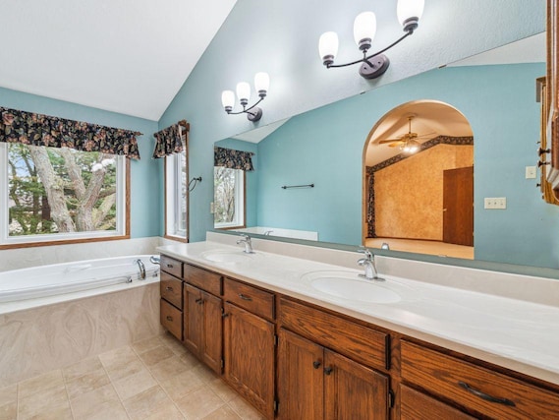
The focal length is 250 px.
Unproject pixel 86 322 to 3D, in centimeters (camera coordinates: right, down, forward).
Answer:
(-157, 91, 199)

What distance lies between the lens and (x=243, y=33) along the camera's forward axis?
2.30 meters

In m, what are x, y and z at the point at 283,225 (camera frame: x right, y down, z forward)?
(0.02, 0.12, 1.99)

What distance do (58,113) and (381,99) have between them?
3.32 meters

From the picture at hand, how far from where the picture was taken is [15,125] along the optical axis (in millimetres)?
2423

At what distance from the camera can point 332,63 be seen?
1.58 metres

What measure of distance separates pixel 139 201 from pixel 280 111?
2484 millimetres

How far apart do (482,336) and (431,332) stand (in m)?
0.13

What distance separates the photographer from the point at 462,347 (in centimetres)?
75

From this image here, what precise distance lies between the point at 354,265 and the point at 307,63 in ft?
4.57

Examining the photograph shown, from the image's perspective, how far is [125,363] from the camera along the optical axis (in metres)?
1.95

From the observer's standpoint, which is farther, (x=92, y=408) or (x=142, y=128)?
(x=142, y=128)

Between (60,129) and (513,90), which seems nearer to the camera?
(513,90)

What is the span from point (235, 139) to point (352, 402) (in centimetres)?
206

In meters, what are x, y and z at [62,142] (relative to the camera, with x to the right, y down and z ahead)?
(-2.41, -0.75, 2.70)

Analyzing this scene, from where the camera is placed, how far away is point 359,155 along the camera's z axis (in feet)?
5.17

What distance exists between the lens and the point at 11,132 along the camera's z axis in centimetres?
240

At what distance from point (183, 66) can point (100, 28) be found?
2.63 feet

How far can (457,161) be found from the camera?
1.24 meters

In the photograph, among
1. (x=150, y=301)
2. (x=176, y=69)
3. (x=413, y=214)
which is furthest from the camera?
(x=176, y=69)

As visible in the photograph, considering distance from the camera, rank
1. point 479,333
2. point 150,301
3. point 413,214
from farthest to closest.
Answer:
point 150,301 > point 413,214 > point 479,333

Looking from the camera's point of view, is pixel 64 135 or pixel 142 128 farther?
pixel 142 128

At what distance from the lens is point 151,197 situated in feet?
11.5
